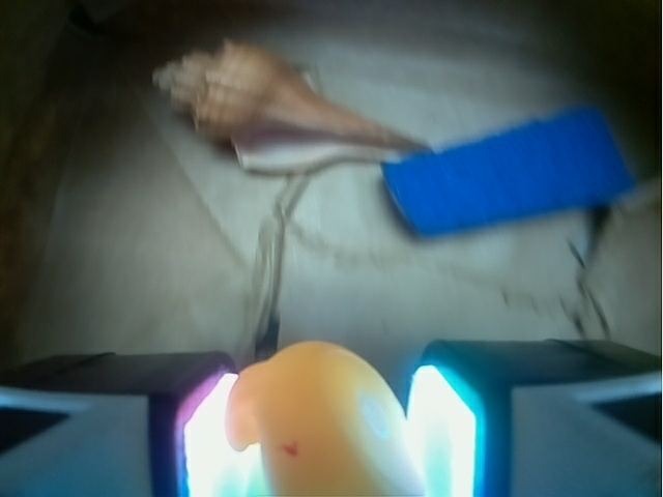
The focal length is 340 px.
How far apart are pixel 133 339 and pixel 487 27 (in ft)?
0.527

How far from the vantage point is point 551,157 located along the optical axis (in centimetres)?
9.2

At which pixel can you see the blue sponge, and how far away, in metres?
(509, 171), 0.093 metres

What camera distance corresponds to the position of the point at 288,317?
11.5cm

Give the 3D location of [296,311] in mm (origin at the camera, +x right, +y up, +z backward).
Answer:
(-6, -19, -115)

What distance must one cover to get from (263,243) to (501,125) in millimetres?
89

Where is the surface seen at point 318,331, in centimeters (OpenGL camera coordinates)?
(0.1, -2.6, -11.4)

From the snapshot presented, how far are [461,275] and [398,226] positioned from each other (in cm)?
2.6

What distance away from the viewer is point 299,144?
0.110 meters

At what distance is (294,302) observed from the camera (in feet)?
0.378

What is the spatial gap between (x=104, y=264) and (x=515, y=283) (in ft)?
0.468

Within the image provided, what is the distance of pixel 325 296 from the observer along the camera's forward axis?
115 mm

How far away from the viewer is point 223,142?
0.118 metres

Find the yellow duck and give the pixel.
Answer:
(330, 425)

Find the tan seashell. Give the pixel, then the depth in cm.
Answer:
(272, 108), 9.8 cm

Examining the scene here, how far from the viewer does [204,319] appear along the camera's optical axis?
0.117 meters

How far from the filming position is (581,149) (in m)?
0.091
